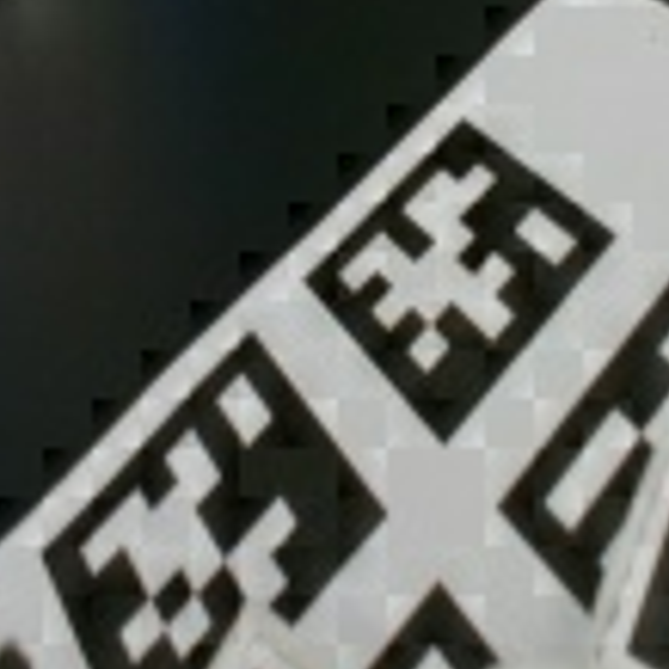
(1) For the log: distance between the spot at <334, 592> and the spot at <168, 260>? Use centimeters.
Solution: It's about 8.3 cm.
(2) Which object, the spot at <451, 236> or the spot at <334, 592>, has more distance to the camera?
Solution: That would be the spot at <451, 236>.
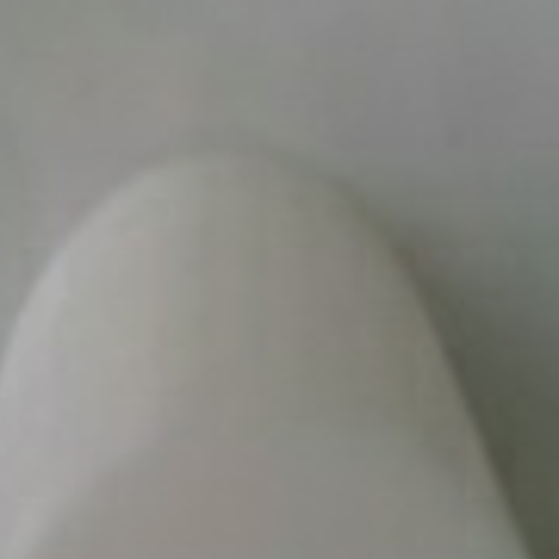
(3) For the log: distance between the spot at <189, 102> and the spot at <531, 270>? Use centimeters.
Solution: It's about 2.8 cm.
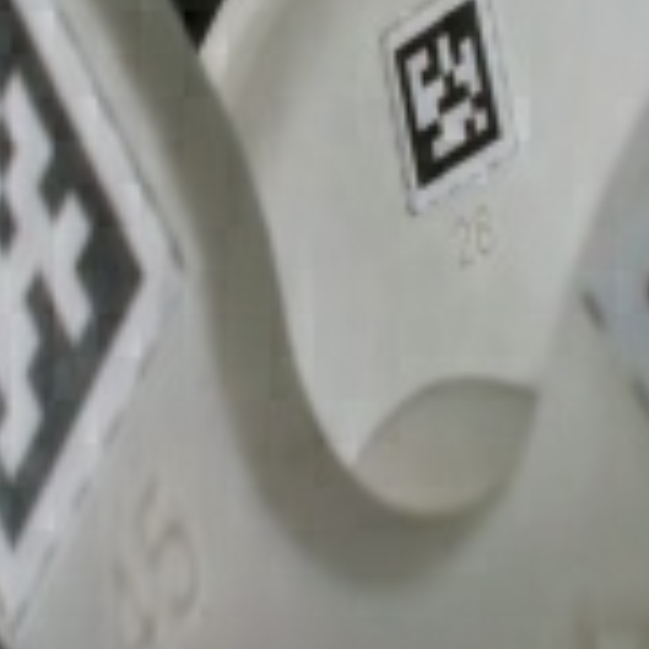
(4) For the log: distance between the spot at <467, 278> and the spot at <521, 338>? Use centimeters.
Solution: It's about 1.5 cm.
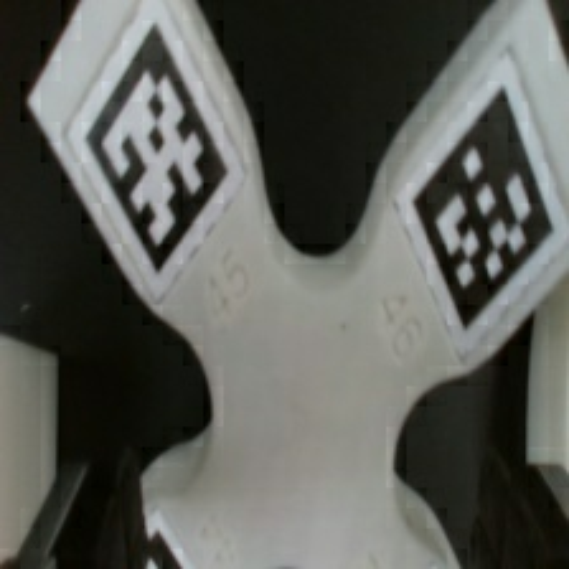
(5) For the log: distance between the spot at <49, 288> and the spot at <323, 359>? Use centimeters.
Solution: It's about 9.6 cm.
